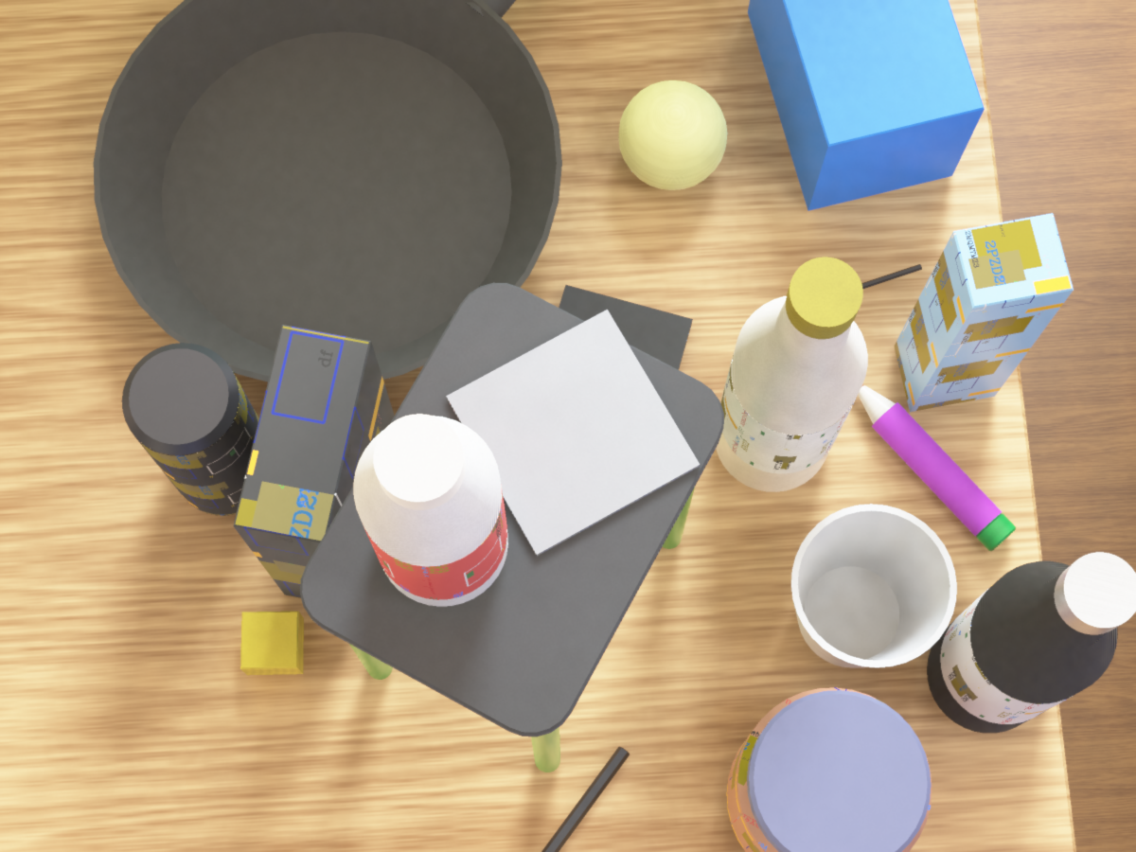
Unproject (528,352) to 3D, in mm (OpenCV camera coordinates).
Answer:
(-16, -30, 833)

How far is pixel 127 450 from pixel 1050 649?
480 millimetres

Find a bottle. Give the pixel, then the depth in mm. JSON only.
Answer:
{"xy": [433, 508], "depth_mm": 696}

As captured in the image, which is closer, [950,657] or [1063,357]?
[950,657]

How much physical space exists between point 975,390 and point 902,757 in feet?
0.701

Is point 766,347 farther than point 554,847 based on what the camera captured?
No

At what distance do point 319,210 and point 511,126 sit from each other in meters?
0.111

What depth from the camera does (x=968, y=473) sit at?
3.464ft

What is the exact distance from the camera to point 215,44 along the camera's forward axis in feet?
3.600

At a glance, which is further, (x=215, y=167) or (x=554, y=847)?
(x=215, y=167)

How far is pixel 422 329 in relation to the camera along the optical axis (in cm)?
107.2

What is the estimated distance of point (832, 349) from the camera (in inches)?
34.23

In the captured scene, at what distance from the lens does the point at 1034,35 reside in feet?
6.564

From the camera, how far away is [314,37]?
1115 mm

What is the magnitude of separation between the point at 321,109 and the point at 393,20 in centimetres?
6.2

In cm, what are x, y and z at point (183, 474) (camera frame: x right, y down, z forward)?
(-18.0, 2.3, 96.2)

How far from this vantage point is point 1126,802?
5.941ft

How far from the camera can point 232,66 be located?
1.110 m

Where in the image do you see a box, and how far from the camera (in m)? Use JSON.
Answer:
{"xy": [308, 446], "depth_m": 0.888}
